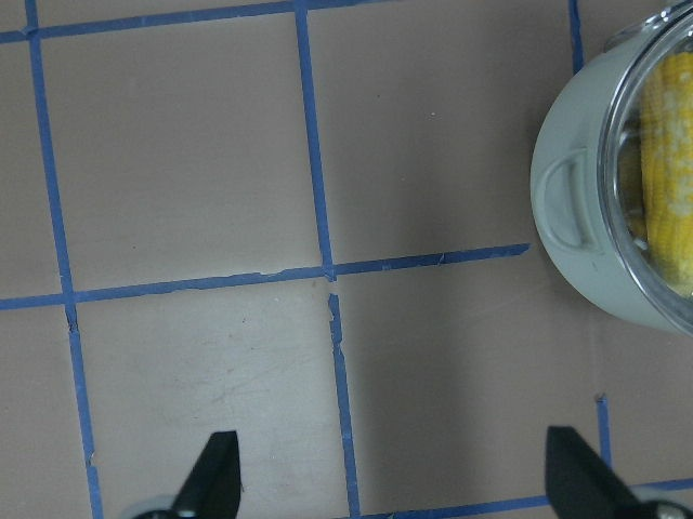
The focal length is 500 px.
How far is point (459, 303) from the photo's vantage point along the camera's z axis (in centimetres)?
46.1

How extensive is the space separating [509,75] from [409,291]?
21.5 centimetres

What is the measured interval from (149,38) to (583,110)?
368 millimetres

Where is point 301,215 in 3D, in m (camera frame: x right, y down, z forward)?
(-0.045, -0.039, 0.456)

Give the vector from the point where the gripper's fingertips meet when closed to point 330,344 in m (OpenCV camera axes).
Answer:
(-0.031, 0.021, 0.302)

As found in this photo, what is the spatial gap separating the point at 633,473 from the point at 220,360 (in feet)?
1.321

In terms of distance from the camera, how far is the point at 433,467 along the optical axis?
469 mm

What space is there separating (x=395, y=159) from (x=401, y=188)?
27 millimetres

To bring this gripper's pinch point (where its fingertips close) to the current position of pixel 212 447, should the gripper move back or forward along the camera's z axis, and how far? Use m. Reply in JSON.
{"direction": "back", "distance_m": 0.026}

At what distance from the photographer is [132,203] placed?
454 mm

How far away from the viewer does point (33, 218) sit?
454mm

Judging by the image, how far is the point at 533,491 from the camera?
18.53 inches

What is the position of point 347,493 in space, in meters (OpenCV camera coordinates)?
(-0.004, 0.221, 0.470)

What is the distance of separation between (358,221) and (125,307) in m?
0.229

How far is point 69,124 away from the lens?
450 mm

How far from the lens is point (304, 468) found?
18.44 inches

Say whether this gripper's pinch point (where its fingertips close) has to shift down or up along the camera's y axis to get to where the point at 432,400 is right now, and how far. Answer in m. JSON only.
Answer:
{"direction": "down", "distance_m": 0.074}

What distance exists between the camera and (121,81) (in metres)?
0.448

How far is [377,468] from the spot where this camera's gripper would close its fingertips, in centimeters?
33.9

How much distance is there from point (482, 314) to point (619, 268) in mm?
149

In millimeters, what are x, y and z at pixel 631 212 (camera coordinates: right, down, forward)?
(226, -37, 402)

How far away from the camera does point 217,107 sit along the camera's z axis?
0.450 metres
